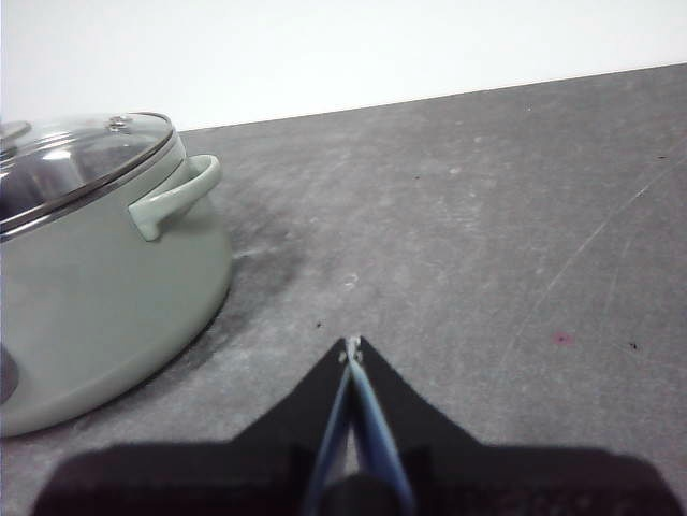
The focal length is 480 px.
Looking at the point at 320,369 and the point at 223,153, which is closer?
the point at 320,369

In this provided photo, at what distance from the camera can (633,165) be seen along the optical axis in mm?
436

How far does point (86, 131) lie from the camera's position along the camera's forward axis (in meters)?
0.381

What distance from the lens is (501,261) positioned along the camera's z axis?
359mm

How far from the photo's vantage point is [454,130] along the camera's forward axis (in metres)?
0.610

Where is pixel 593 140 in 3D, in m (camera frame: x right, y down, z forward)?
(0.247, -0.119, 0.498)

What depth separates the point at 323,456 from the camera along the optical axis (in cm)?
8.5

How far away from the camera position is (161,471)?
0.176 ft

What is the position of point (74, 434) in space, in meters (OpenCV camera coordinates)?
(-0.175, 0.112, 0.306)

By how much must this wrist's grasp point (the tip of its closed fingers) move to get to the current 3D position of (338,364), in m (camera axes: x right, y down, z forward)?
(-0.003, -0.001, -0.024)

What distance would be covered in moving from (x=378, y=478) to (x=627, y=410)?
0.644ft

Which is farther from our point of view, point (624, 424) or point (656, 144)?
point (656, 144)

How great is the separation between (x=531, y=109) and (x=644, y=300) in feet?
1.262

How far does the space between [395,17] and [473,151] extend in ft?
0.932

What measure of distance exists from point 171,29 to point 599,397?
2.721 feet

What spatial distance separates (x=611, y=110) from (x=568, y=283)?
0.331 metres

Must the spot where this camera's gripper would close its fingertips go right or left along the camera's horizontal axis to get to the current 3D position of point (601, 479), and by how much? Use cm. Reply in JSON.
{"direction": "right", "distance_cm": 2.8}

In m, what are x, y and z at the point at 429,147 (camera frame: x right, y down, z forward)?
(0.093, -0.130, 0.580)

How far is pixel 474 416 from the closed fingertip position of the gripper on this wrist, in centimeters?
14.7

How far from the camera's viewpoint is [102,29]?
32.89 inches

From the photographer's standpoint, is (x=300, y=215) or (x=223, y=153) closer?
(x=300, y=215)

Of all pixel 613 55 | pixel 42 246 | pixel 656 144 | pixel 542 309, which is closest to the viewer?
pixel 42 246

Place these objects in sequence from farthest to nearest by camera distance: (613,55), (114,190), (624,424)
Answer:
1. (613,55)
2. (114,190)
3. (624,424)

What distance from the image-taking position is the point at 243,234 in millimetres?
496

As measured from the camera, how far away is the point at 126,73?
2.872 feet

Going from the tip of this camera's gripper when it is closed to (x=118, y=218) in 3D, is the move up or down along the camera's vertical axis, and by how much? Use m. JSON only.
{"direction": "up", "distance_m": 0.047}

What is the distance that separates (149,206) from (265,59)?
588mm
